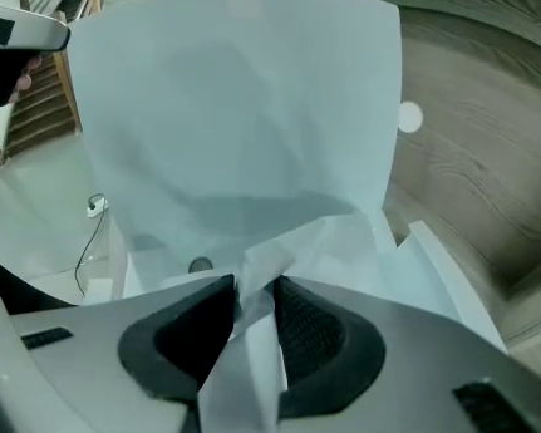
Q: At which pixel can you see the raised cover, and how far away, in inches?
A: (230, 107), 5 inches
